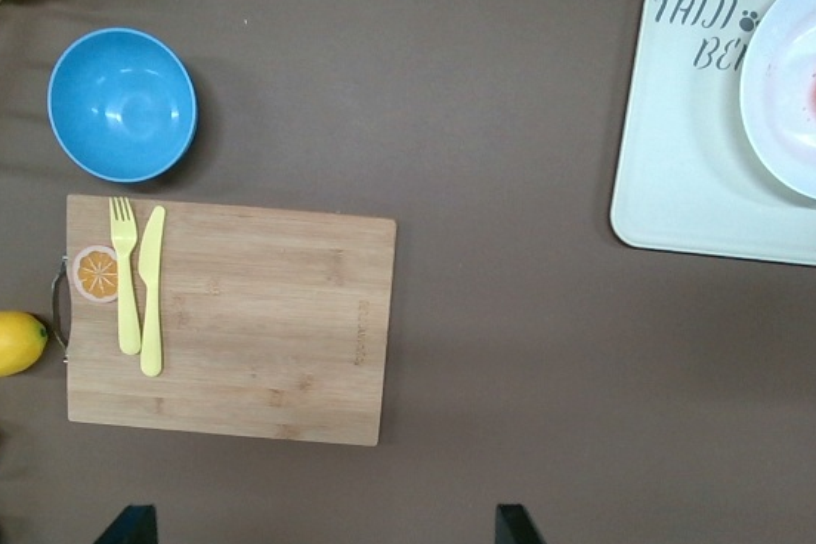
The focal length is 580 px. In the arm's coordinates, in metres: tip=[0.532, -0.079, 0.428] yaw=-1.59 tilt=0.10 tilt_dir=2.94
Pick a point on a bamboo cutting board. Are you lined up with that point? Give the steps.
Bamboo cutting board: pixel (275, 294)
Spot straight below the gripper: (361, 285)
Error right in the image ≈ -0.087 m
Error up in the image ≈ -0.009 m
Image right, in the arm's axes = (cos(yaw), sin(yaw)) = (cos(-1.59), sin(-1.59)) = (-0.019, -1.000)
Image up, in the arm's axes = (-sin(yaw), cos(yaw)) = (1.000, -0.019)
Move = error right * image right + error up * image up = -0.087 * (-0.019, -1.000) + (-0.009) * (1.000, -0.019) = (-0.007, 0.087) m
New position = tip + move = (0.532, -0.079) + (-0.007, 0.087) = (0.525, 0.008) m
Length of the move = sqrt((-0.007)^2 + 0.087^2) = 0.087 m
Lined up (within 0.02 m)? 0.087 >= 0.02, so no
